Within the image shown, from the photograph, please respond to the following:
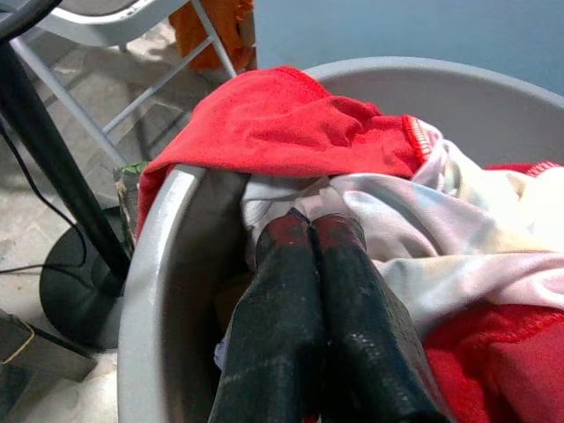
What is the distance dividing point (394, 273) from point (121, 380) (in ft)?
0.305

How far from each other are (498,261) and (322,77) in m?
0.152

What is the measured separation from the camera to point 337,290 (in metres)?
0.063

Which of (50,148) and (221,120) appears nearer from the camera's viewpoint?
(221,120)

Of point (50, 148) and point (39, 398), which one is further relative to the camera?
point (39, 398)

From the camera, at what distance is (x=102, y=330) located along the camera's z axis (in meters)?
0.660

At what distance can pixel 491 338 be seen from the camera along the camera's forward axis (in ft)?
0.343

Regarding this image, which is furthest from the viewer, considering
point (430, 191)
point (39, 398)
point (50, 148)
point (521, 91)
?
point (39, 398)

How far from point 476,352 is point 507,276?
0.025 m

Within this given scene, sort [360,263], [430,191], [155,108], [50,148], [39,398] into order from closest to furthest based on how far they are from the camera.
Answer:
1. [360,263]
2. [430,191]
3. [50,148]
4. [39,398]
5. [155,108]

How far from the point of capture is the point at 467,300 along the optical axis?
0.108 metres

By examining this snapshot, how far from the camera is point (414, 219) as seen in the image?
133 mm

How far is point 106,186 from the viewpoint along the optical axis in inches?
31.19

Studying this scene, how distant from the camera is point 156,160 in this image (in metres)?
0.163

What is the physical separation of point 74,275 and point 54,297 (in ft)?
0.169

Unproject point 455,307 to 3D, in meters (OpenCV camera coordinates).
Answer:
(0.052, 0.030, 0.109)

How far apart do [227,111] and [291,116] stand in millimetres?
33

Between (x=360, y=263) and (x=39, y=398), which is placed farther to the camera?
(x=39, y=398)

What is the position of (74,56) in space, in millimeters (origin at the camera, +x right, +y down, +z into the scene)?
(-570, -416, 956)

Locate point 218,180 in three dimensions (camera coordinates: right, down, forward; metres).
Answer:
(-0.030, -0.014, 0.163)

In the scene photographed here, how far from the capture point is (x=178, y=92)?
3.062 feet

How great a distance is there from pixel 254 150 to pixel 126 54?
3.329ft

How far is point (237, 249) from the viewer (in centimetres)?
19.0
